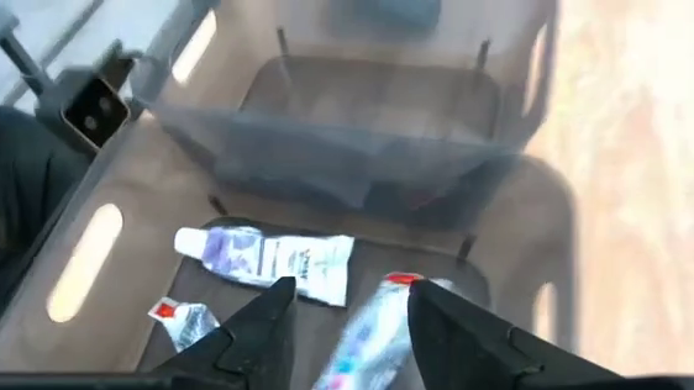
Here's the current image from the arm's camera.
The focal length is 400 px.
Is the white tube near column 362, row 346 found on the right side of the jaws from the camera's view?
Yes.
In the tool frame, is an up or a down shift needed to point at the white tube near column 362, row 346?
down
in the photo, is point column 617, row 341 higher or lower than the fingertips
Lower.
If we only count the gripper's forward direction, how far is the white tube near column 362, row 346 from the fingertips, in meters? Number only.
0.05
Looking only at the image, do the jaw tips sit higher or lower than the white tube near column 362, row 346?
Higher.
